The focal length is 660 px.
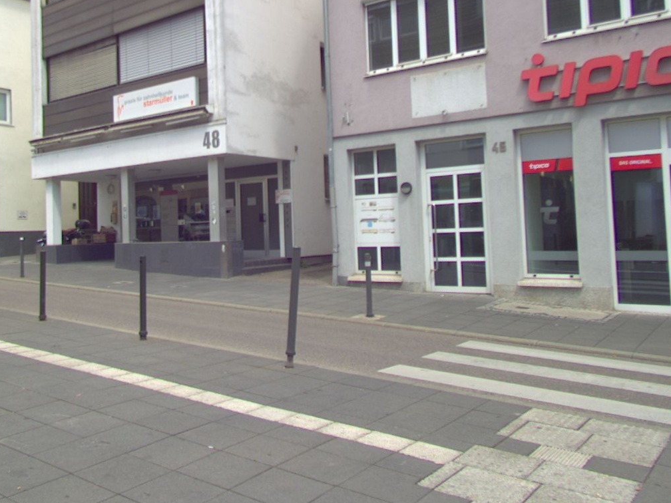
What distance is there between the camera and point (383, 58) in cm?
1531

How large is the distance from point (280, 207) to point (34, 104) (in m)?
8.54

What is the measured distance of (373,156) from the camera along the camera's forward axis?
1362cm

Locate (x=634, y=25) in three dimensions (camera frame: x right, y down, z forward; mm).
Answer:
(4505, -3403, 10971)

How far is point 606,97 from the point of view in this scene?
11.2m

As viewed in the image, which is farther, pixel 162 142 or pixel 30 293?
pixel 162 142

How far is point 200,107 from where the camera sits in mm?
15239

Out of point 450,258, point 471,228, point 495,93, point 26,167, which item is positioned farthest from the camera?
point 26,167

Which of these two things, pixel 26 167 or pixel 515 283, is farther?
pixel 26 167

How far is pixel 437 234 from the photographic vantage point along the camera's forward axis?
504 inches

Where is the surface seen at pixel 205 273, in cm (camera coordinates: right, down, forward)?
(-310, 51, 1564)

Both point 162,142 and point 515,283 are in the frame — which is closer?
point 515,283

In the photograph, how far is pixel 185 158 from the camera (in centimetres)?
1578

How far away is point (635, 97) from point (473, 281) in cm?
386

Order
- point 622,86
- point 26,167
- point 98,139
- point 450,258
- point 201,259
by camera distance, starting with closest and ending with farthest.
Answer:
point 622,86 < point 450,258 < point 201,259 < point 98,139 < point 26,167

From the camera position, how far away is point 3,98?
21.4 meters

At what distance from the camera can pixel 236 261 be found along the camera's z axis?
15.5m

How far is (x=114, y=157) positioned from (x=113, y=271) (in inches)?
118

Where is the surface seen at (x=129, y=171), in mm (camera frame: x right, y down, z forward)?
(-5558, -2076, 17315)

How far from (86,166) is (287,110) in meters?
5.89

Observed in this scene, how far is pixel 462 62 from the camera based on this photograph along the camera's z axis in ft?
40.5

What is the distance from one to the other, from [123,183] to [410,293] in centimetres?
1198

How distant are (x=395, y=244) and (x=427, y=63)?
11.2ft
